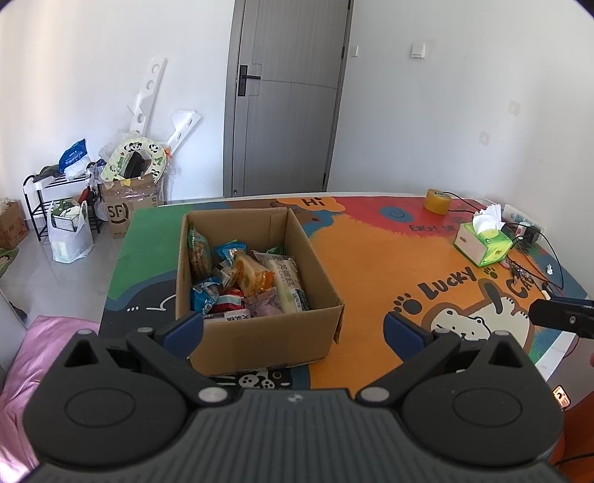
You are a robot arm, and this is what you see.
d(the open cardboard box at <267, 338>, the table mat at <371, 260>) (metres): 0.30
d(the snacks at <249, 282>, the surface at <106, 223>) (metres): 1.97
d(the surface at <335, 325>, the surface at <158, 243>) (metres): 0.36
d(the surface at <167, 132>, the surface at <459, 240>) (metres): 1.82
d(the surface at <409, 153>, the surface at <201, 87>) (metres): 1.38
